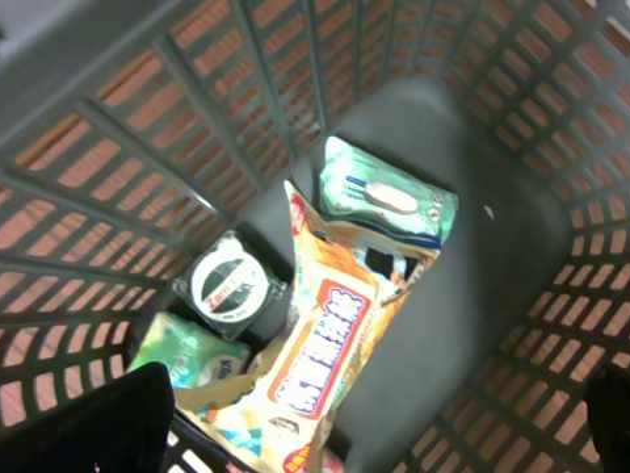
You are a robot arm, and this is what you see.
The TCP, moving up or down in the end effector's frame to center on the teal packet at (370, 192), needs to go 2 inches down.
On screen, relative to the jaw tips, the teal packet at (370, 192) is higher.
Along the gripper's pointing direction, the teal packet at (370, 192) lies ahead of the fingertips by 10 inches.
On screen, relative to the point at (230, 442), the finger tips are higher.
